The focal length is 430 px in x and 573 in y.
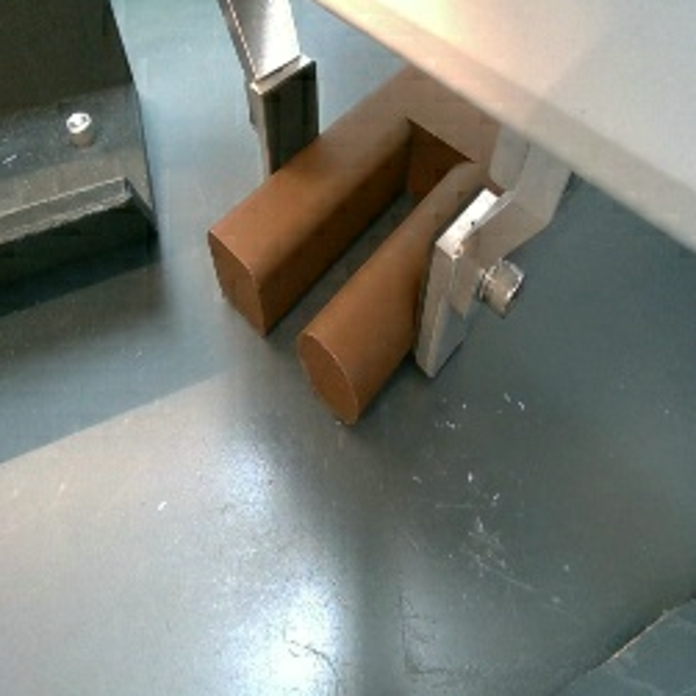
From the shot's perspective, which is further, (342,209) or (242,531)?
(342,209)

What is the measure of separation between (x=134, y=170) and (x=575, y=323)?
0.167m

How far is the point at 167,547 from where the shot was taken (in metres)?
0.111

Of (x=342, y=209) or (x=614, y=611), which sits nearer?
(x=614, y=611)

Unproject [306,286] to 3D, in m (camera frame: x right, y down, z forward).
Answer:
(-0.014, -0.016, 0.148)

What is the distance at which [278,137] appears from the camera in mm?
148

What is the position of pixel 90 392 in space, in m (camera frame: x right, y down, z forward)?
(-0.080, 0.010, 0.131)

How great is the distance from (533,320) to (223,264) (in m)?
0.104

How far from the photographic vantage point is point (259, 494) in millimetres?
118

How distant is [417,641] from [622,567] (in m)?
0.055

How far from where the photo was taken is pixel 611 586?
0.358 feet

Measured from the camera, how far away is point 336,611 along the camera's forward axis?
10.6 cm

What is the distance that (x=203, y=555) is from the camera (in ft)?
0.363

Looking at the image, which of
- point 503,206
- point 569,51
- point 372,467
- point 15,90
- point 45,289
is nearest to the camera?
point 569,51

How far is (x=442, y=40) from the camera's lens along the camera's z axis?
0.072m

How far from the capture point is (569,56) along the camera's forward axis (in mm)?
62

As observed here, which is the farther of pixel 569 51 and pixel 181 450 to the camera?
pixel 181 450

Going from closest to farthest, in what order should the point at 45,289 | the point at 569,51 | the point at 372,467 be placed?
the point at 569,51 → the point at 372,467 → the point at 45,289

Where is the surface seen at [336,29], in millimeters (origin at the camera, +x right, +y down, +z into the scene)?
(-6, -128, 229)

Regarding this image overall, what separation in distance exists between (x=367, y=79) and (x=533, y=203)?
13.9 cm

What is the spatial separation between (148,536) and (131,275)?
0.240 feet

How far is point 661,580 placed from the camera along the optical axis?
110mm

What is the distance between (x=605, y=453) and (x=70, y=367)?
16.3 cm
